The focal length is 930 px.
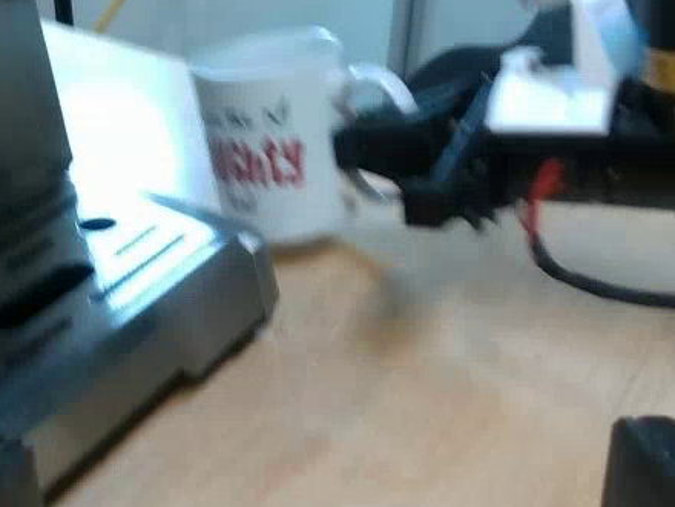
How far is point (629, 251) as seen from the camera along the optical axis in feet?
1.809

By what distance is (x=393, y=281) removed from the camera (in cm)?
50.5

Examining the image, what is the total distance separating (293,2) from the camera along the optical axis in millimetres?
1418

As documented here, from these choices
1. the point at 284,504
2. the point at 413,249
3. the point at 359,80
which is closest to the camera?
the point at 284,504

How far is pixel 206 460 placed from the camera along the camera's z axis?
383 mm

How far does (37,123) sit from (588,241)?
31.6 cm

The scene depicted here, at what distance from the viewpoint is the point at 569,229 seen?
0.567m

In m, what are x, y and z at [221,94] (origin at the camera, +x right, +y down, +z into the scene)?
(-0.058, -0.079, 0.464)

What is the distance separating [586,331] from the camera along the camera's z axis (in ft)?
1.579

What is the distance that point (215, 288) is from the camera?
0.409 metres

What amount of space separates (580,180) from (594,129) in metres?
0.026

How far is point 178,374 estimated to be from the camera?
39.7cm

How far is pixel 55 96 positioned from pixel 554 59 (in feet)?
0.791

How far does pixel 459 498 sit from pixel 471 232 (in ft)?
0.697

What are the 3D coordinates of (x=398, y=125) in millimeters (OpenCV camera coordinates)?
(28, -60, 441)

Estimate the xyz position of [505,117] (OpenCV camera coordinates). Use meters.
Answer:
(0.072, -0.058, 0.408)

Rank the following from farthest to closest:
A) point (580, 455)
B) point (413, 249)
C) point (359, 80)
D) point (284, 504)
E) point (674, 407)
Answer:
point (413, 249) → point (359, 80) → point (674, 407) → point (580, 455) → point (284, 504)

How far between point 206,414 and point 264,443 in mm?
31

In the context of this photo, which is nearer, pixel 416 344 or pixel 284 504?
pixel 284 504

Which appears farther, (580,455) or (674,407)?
(674,407)

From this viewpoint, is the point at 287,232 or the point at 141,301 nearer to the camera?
the point at 141,301

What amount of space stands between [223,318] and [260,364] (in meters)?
0.036

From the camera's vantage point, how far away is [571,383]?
445mm
